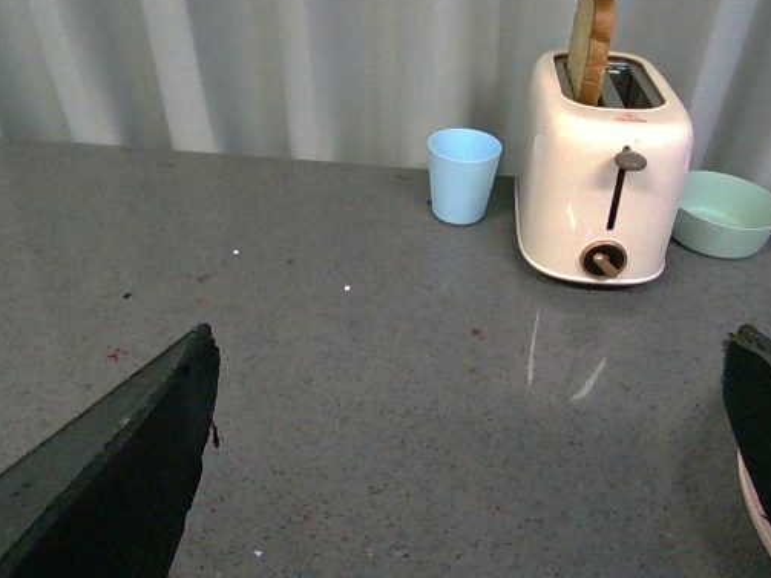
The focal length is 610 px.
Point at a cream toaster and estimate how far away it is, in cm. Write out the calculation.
Pixel: (606, 164)
Edge pixels: (525, 156), (684, 179)
Size in the image = √((684 − 525)² + (179 − 156)²) = 161 px
Physical size ≈ 13.5 cm
Distance = focal length × physical size ÷ size in the image = 610 × 13.5 ÷ 161 = 51.1 cm
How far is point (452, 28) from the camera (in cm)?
66.8
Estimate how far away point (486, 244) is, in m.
0.617
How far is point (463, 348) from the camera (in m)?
0.491
